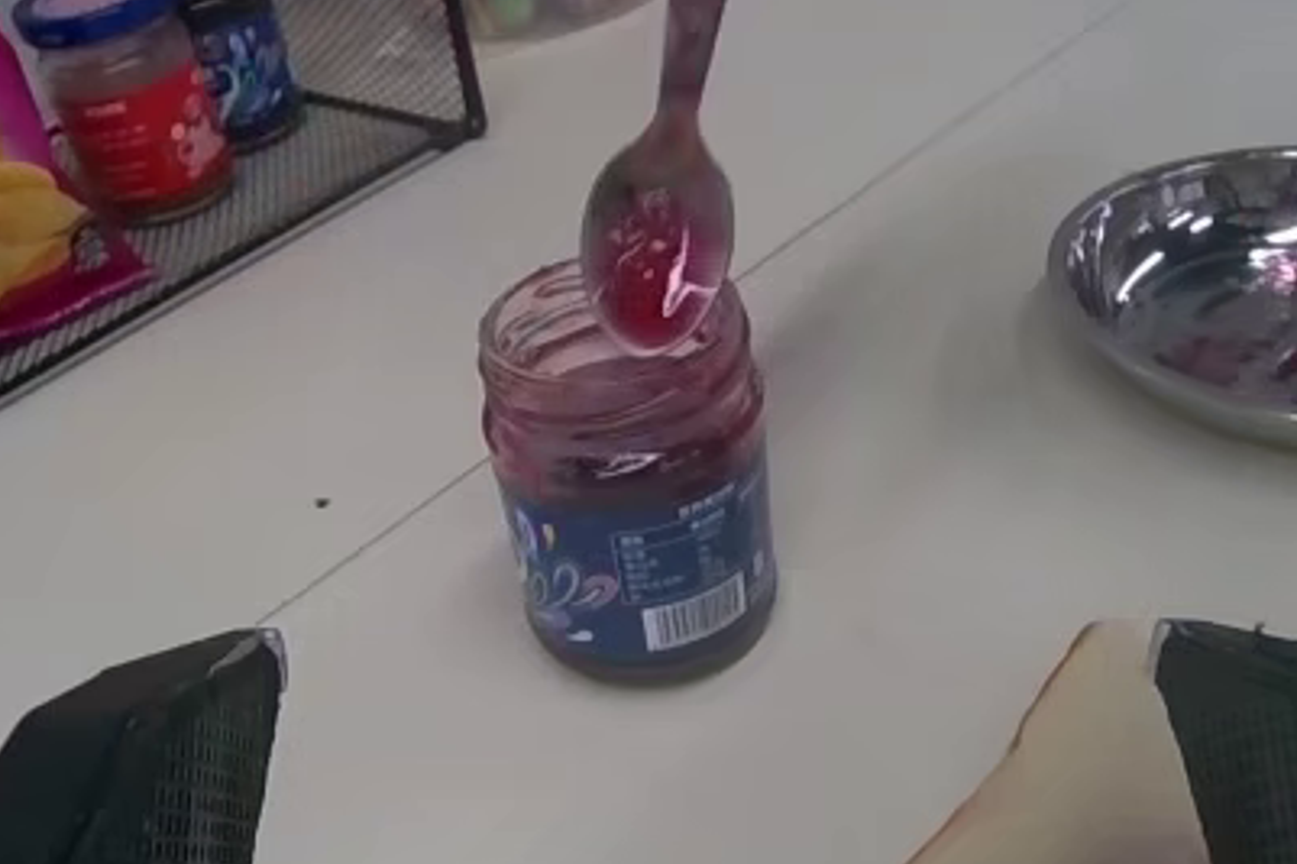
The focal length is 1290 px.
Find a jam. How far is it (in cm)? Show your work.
Position in the image: (629, 461)
Endpoints: (500, 481), (765, 461)
Apparent size = sqrt((765 - 500)^2 + (481 - 461)^2) = 266 px
Real size: about 5.3 cm
Distance = focal length * real size / apparent size = 1290 * 5.3 / 266 = 25.7 cm
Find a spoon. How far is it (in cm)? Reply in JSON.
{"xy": [658, 218], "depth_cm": 21.5}
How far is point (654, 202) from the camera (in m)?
0.214
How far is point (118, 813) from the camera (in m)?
0.069
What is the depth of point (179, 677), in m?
0.083
